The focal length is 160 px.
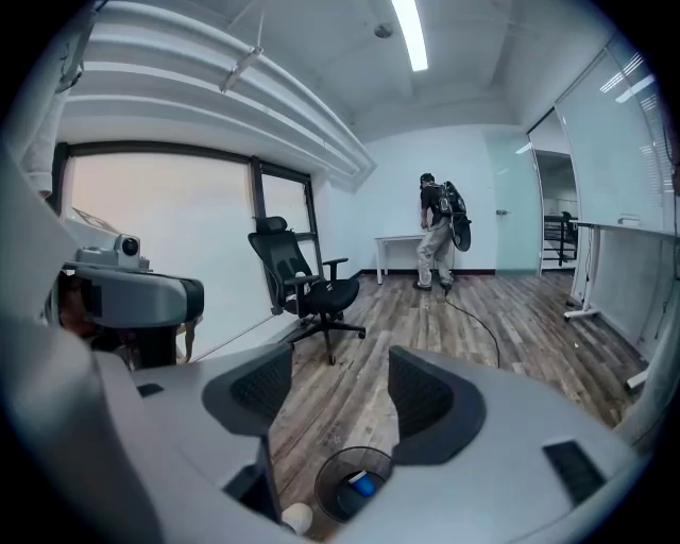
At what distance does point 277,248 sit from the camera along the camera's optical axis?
4.089ft

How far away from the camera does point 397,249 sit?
9.270 ft

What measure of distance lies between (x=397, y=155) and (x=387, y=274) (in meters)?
2.180

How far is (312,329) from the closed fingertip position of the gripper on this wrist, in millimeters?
1246

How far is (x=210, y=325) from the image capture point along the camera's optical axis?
1085 millimetres

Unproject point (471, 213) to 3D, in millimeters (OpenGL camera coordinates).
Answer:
(2081, 833, -2093)

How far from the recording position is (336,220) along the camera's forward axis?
2.297 metres

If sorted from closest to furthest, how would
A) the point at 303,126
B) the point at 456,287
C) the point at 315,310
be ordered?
1. the point at 315,310
2. the point at 303,126
3. the point at 456,287

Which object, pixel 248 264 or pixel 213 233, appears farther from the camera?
pixel 248 264

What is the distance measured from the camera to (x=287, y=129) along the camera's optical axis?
51.08 inches

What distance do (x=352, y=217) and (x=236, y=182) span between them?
6.616ft

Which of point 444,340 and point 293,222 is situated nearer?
point 444,340

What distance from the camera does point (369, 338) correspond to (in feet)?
4.142

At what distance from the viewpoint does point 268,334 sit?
1.301 metres

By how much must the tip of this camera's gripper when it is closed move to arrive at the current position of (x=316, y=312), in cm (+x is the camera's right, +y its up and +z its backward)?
(-15.6, -25.9, -91.2)

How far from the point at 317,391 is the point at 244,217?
5.147ft

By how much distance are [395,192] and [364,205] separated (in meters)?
0.610

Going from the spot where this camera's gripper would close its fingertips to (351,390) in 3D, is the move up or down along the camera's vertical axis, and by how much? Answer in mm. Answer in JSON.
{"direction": "down", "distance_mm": 667}

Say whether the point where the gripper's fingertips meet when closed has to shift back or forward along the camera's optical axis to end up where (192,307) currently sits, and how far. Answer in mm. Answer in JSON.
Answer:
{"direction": "back", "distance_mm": 38}

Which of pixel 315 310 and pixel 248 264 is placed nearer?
pixel 315 310

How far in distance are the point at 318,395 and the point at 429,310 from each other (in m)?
1.336

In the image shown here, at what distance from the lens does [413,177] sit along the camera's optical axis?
2390 mm

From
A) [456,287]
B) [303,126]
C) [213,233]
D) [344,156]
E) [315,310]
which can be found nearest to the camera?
[315,310]

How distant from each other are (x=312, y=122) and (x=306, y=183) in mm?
903

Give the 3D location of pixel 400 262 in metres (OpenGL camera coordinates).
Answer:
(1.090, 0.040, -2.869)

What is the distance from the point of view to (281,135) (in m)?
1.325

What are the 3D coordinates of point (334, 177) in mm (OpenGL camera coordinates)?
(-105, 1345, -2303)
